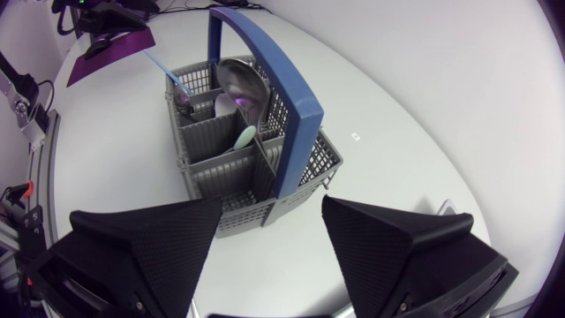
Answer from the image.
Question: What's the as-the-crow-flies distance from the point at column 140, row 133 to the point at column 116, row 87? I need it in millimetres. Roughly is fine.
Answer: 203 mm

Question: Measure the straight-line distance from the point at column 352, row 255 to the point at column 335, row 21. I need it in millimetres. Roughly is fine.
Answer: 730 mm

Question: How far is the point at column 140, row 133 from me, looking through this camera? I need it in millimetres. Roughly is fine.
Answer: 311 mm

